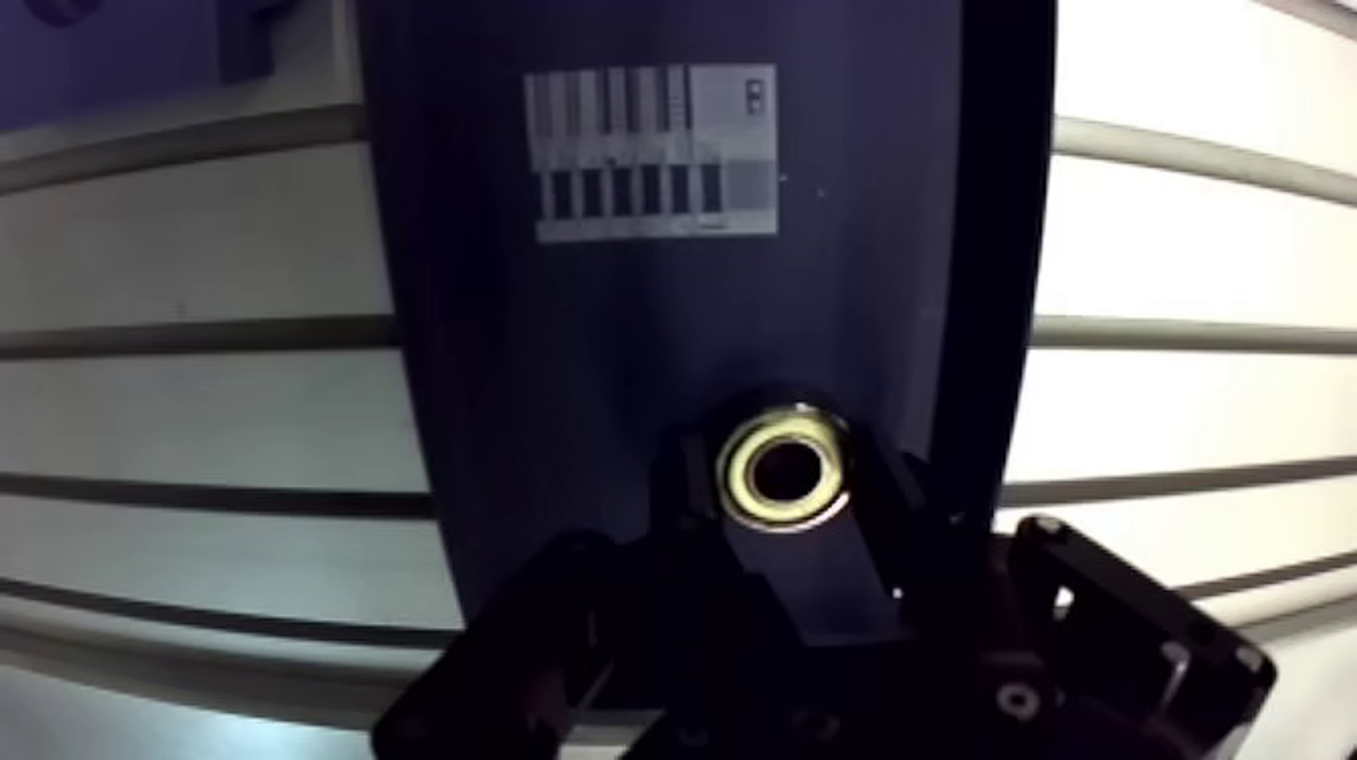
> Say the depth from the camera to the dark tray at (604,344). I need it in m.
0.170 metres
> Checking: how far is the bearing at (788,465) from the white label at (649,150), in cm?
7.9 centimetres
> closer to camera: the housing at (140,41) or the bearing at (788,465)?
the housing
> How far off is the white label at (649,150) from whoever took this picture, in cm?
15.1 centimetres
